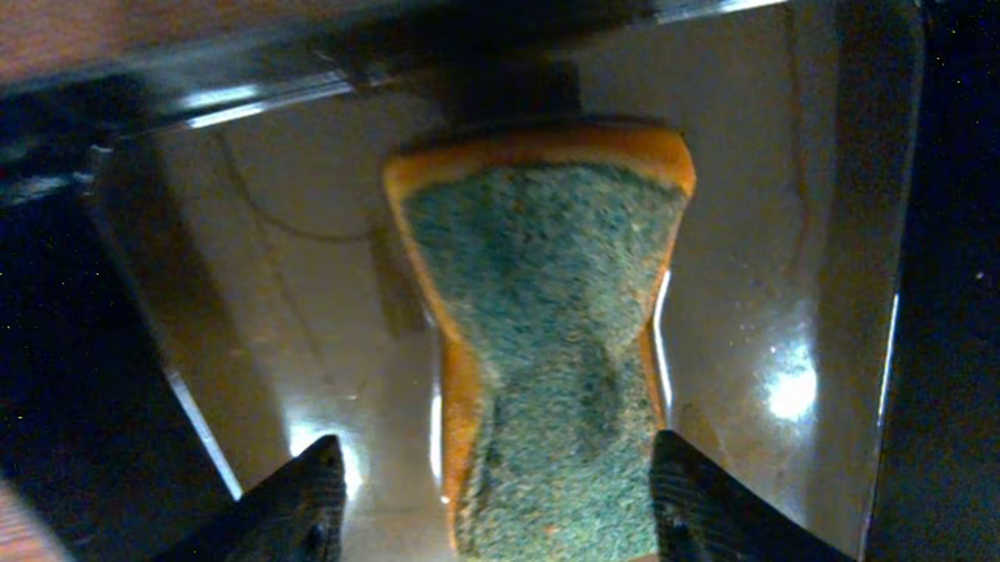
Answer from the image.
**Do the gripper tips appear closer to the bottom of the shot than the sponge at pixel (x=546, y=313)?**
yes

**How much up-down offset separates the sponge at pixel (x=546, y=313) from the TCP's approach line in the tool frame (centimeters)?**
2.0 cm up

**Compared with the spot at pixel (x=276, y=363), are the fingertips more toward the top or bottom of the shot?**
bottom

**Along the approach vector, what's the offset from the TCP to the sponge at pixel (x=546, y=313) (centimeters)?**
2.1 cm

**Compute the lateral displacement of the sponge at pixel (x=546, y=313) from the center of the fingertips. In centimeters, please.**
1.0 cm right

